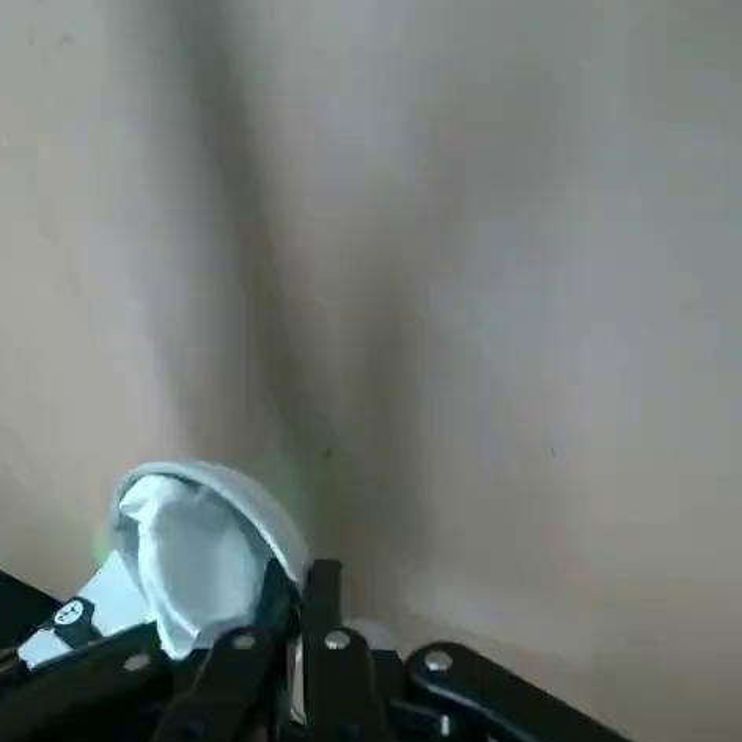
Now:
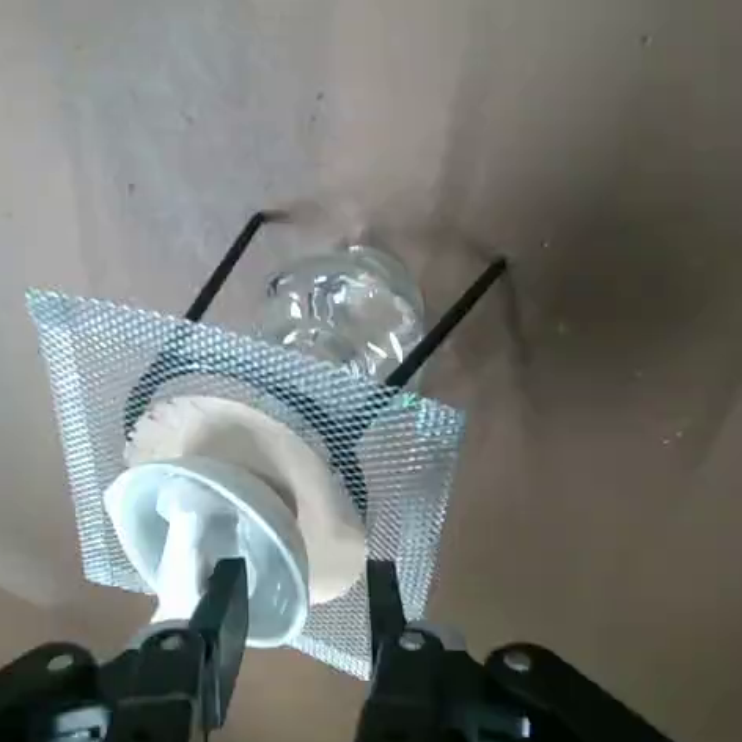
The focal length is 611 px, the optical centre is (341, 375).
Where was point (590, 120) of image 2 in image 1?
out of view
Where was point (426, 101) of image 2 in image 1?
out of view
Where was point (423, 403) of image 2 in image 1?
out of view
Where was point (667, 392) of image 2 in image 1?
out of view
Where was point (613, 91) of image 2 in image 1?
out of view
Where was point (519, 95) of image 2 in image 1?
out of view
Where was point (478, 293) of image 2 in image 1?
out of view
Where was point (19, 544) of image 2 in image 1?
[564, 591]
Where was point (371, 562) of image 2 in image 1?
on the gripper
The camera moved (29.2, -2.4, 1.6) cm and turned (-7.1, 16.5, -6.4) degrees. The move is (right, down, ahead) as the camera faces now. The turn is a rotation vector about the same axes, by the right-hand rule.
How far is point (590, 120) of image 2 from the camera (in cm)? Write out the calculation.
Same point in image 1: out of view, so can't triangulate
Estimated depth ≈ 21.4 cm
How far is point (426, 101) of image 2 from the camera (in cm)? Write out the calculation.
Same point in image 1: out of view, so can't triangulate
Estimated depth ≈ 22.9 cm
